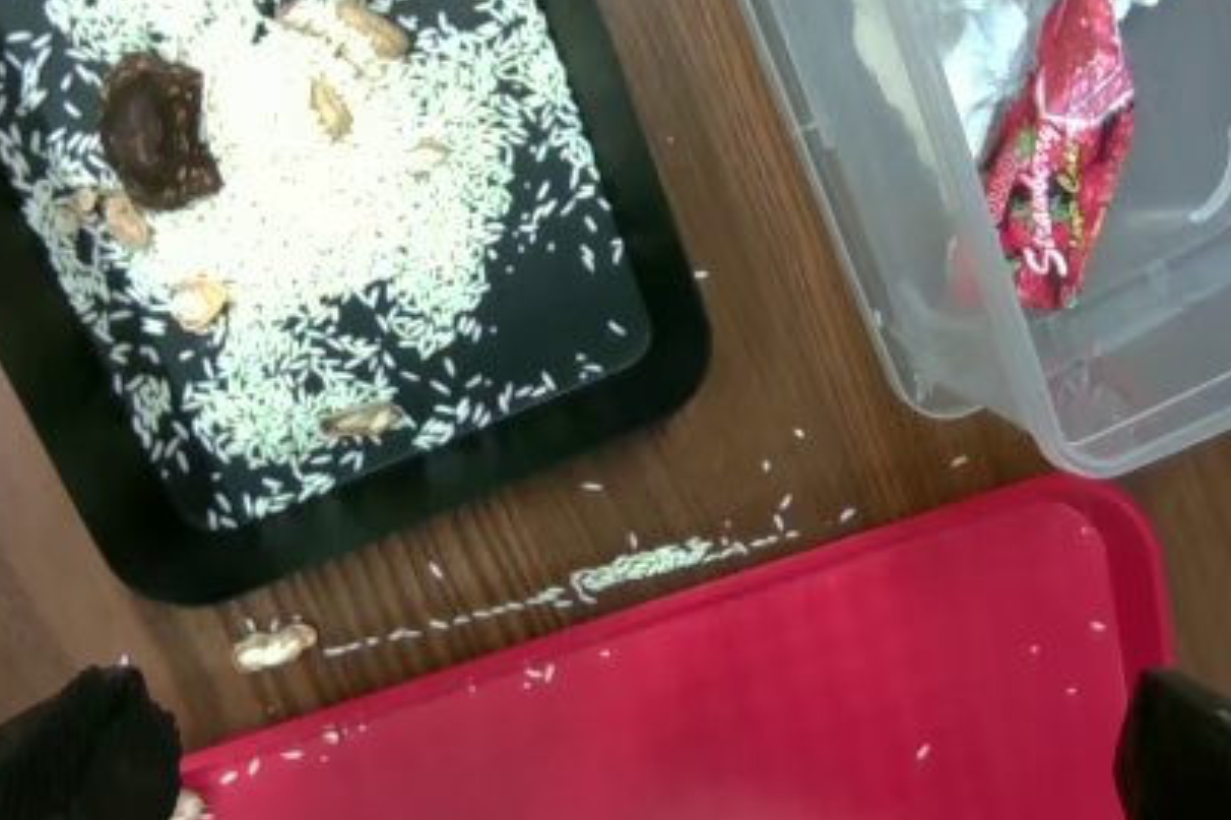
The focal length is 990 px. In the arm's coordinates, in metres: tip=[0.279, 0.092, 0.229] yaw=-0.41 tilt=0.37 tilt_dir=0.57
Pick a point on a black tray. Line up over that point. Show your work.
Black tray: pixel (190, 565)
Where the gripper would land: (487, 366)
Offset right in the image ≈ -0.094 m
Offset up in the image ≈ -0.059 m
Image right, in the arm's axes = (cos(yaw), sin(yaw)) = (cos(-0.41), sin(-0.41)) = (0.917, -0.399)
Image up, in the arm's axes = (-sin(yaw), cos(yaw)) = (0.399, 0.917)
Move = offset right × image right + offset up × image up = -0.094 × (0.917, -0.399) + (-0.059) × (0.399, 0.917) = (-0.110, -0.017) m
Goal = tip + move = (0.279, 0.092) + (-0.110, -0.017) = (0.169, 0.075) m
Length of the move = √((-0.110)² + (-0.017)²) = 0.111 m
Lined up already (within 0.02 m)? 0.111 ≥ 0.02, so no
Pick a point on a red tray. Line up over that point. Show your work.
Red tray: pixel (805, 745)
Where the gripper would land: (487, 366)
Offset right in the image ≈ 0.118 m
Offset up in the image ≈ -0.149 m
Image right, in the arm's axes = (cos(yaw), sin(yaw)) = (cos(-0.41), sin(-0.41)) = (0.917, -0.399)
Image up, in the arm's axes = (-sin(yaw), cos(yaw)) = (0.399, 0.917)
Move = offset right × image right + offset up × image up = 0.118 × (0.917, -0.399) + (-0.149) × (0.399, 0.917) = (0.049, -0.184) m
Goal = tip + move = (0.279, 0.092) + (0.049, -0.184) = (0.328, -0.092) m
Length of the move = √(0.049² + (-0.184)²) = 0.190 m
Lined up already (within 0.02 m)? 0.190 ≥ 0.02, so no
